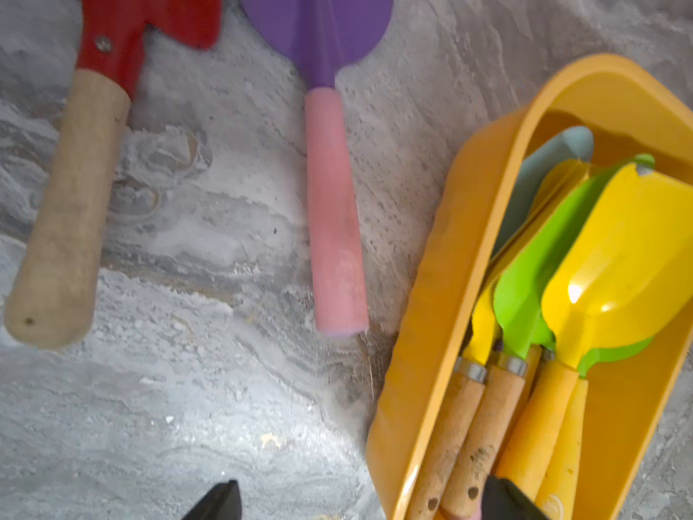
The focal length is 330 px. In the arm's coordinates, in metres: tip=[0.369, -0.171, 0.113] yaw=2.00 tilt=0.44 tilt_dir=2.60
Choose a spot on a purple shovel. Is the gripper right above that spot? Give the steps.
Purple shovel: pixel (325, 33)
Spot straight below the gripper: (297, 363)
Error right in the image ~ 0.018 m
Error up in the image ~ 0.147 m
Image right, in the arm's axes = (cos(yaw), sin(yaw)) = (cos(2.00), sin(2.00)) = (-0.416, 0.909)
Image up, in the arm's axes = (-sin(yaw), cos(yaw)) = (-0.909, -0.416)
Move = error right * image right + error up * image up = 0.018 * (-0.416, 0.909) + 0.147 * (-0.909, -0.416) = (-0.141, -0.045) m
Goal = tip + move = (0.369, -0.171) + (-0.141, -0.045) = (0.228, -0.216) m
Distance to move = sqrt((-0.141)**2 + (-0.045)**2) = 0.148 m
Lined up (within 0.02 m)? 0.148 >= 0.02, so no
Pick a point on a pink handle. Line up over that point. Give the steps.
Pink handle: pixel (342, 318)
Spot straight below the gripper: (297, 363)
Error right in the image ~ 0.014 m
Error up in the image ~ 0.032 m
Image right, in the arm's axes = (cos(yaw), sin(yaw)) = (cos(2.00), sin(2.00)) = (-0.416, 0.909)
Image up, in the arm's axes = (-sin(yaw), cos(yaw)) = (-0.909, -0.416)
Move = error right * image right + error up * image up = 0.014 * (-0.416, 0.909) + 0.032 * (-0.909, -0.416) = (-0.035, -0.001) m
Goal = tip + move = (0.369, -0.171) + (-0.035, -0.001) = (0.334, -0.172) m
Distance to move = sqrt((-0.035)**2 + (-0.001)**2) = 0.035 m
Already lined up (within 0.02 m)? 0.035 >= 0.02, so no
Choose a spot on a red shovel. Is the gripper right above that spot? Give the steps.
Red shovel: pixel (48, 312)
Spot straight below the gripper: (297, 363)
Error right in the image ~ -0.086 m
Error up in the image ~ 0.046 m
Image right, in the arm's axes = (cos(yaw), sin(yaw)) = (cos(2.00), sin(2.00)) = (-0.416, 0.909)
Image up, in the arm's axes = (-sin(yaw), cos(yaw)) = (-0.909, -0.416)
Move = error right * image right + error up * image up = -0.086 * (-0.416, 0.909) + 0.046 * (-0.909, -0.416) = (-0.006, -0.097) m
Goal = tip + move = (0.369, -0.171) + (-0.006, -0.097) = (0.363, -0.268) m
Distance to move = sqrt((-0.006)**2 + (-0.097)**2) = 0.097 m
Lined up (within 0.02 m)? 0.097 >= 0.02, so no
